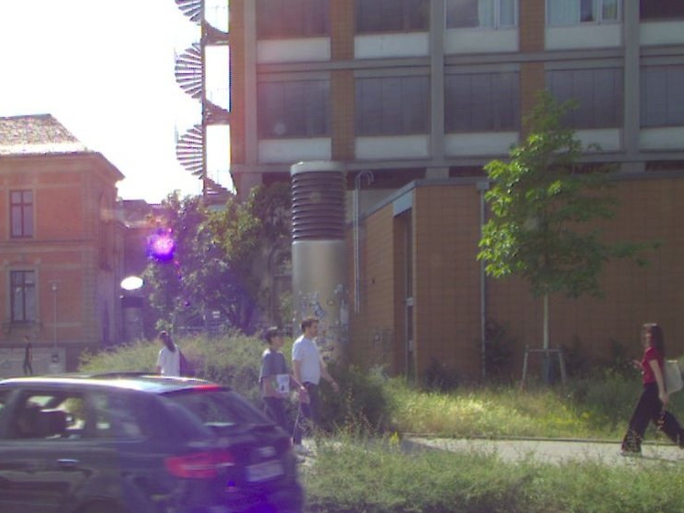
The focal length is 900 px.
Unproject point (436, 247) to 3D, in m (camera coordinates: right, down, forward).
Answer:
(2.15, -0.17, 22.07)

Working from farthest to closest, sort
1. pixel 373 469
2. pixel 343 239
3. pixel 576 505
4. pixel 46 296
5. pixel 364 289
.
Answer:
pixel 46 296 → pixel 364 289 → pixel 343 239 → pixel 373 469 → pixel 576 505

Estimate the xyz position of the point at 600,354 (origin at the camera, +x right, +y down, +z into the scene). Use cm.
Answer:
(583, 222, 2181)

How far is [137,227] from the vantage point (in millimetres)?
74696

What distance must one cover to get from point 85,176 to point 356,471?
39.9 m

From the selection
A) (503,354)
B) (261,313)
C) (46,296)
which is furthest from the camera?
(46,296)

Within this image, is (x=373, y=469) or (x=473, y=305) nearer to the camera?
(x=373, y=469)

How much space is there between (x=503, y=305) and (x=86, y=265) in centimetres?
2863

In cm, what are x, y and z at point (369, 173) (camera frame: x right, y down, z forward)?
(75, -241, 2851)

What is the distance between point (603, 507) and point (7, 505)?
4446 mm

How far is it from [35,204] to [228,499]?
43.0 metres

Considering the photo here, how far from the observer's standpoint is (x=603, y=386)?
1701cm

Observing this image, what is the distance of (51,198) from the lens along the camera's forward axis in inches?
1787

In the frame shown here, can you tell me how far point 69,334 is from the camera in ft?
147

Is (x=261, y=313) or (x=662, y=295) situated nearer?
(x=662, y=295)

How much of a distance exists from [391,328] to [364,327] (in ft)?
12.9

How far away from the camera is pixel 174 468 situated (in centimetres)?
539

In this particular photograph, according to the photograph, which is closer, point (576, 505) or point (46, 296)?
point (576, 505)

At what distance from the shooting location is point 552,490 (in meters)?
7.60

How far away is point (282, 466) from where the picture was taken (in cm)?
575

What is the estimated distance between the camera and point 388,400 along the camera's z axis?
14.0 m

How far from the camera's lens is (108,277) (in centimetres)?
4858

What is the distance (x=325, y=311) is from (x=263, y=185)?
16.1 meters
